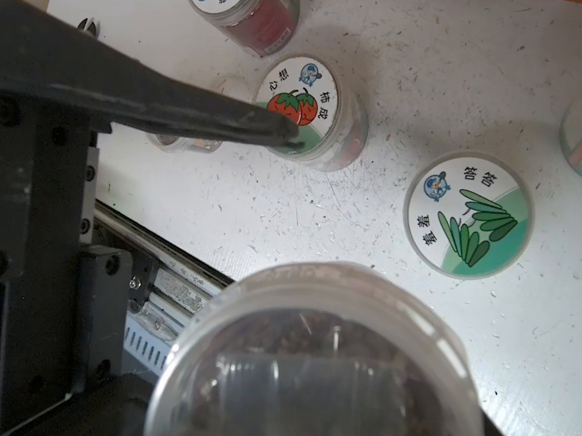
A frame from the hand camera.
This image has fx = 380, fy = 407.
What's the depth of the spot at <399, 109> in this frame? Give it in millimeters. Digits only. 358
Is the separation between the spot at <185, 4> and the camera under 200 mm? No.
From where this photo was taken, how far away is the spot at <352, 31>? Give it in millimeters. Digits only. 380
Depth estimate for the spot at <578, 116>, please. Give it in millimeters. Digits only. 246
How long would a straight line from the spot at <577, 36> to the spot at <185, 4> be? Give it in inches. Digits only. 16.4
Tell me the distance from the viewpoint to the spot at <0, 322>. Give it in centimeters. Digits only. 12.5
